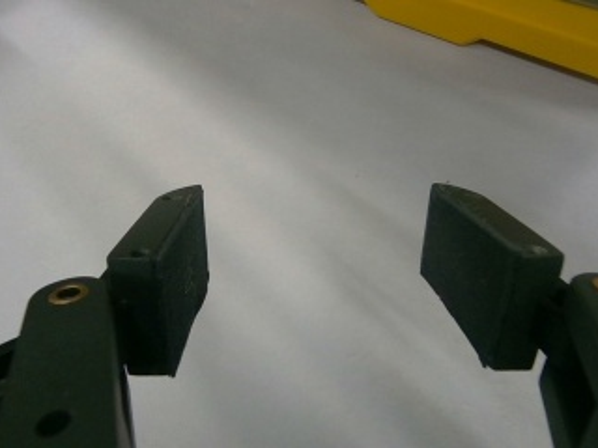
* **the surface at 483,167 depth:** 0.17m
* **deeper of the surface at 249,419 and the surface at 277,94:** The surface at 277,94
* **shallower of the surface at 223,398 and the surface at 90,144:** The surface at 223,398
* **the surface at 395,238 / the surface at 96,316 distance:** 0.12m
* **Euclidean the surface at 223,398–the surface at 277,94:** 0.14m
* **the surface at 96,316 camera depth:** 0.07m
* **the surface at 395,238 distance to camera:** 0.16m
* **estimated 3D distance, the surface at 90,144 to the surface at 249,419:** 0.17m
